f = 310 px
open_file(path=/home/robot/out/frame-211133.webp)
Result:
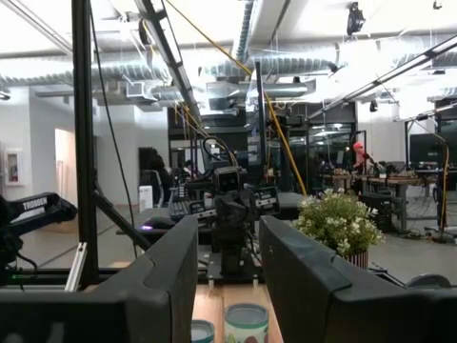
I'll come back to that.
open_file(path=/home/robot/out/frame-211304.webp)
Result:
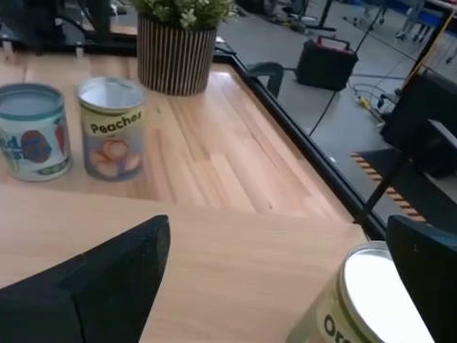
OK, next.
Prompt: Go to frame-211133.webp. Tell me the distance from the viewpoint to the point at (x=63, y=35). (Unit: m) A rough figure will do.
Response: 3.5 meters.

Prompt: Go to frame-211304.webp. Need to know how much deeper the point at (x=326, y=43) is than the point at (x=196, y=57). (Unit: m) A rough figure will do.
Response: 2.3 meters.

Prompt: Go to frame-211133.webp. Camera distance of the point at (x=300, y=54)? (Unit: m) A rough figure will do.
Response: 4.1 meters.

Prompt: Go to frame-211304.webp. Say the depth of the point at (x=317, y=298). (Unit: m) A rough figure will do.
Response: 0.2 meters.

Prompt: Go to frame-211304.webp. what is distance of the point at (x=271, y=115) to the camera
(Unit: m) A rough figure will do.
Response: 0.6 meters.

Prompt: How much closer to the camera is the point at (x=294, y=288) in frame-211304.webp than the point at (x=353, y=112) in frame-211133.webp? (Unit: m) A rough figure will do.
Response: 4.7 meters.

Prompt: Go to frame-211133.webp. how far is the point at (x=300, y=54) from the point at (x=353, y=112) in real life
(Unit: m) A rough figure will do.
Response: 1.5 meters.

